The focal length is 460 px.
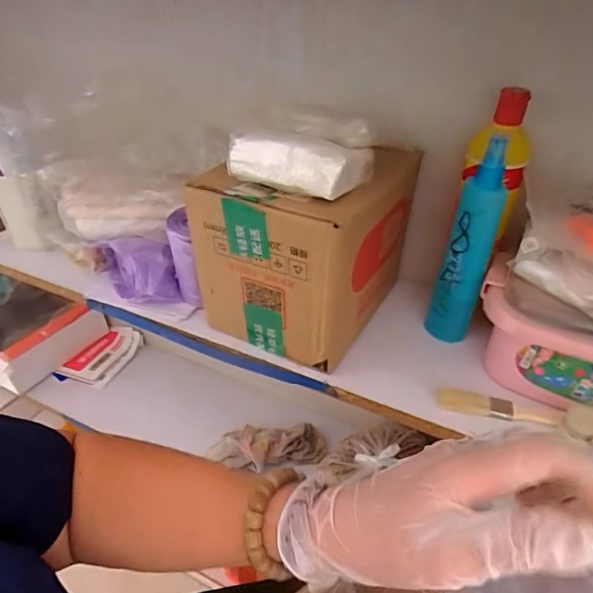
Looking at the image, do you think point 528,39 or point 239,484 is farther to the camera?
point 528,39

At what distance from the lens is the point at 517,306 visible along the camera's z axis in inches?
16.05

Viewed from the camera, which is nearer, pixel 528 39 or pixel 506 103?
pixel 506 103

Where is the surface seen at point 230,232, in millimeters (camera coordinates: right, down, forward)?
(-58, -53, 420)

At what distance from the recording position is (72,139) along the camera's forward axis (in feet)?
2.04

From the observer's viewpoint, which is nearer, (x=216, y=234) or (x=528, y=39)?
(x=216, y=234)

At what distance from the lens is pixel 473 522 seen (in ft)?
0.59

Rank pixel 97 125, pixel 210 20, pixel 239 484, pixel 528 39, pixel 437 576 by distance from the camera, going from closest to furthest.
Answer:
pixel 437 576, pixel 239 484, pixel 528 39, pixel 210 20, pixel 97 125

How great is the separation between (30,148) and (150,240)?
24.4 centimetres

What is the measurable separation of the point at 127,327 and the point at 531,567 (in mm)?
958

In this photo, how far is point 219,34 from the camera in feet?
1.95

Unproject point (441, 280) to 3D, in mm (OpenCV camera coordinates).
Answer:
(151, -13, 479)

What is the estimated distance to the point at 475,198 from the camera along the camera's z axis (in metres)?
0.42

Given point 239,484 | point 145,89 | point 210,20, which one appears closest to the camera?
point 239,484

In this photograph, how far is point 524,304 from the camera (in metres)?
0.40

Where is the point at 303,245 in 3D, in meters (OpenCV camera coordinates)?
(0.007, -0.038, 0.385)

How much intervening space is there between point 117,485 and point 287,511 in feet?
0.39

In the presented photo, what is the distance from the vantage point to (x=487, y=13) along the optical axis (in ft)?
1.58

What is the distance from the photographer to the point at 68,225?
58.4 cm

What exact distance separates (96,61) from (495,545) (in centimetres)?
78.2

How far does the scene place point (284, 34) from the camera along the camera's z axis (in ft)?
1.82

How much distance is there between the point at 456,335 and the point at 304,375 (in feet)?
0.57

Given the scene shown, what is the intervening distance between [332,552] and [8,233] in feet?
2.08
